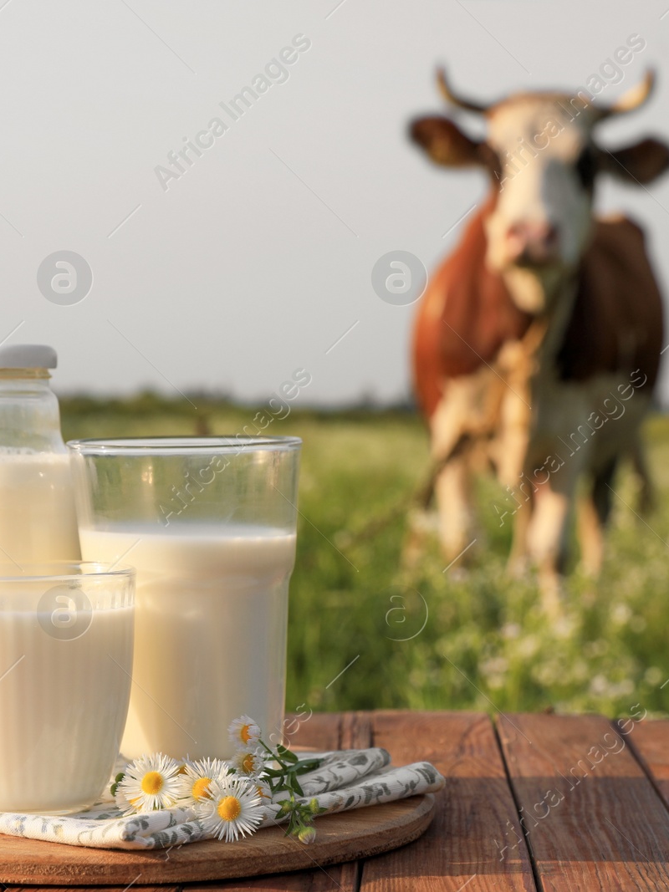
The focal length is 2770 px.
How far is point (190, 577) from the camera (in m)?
1.069
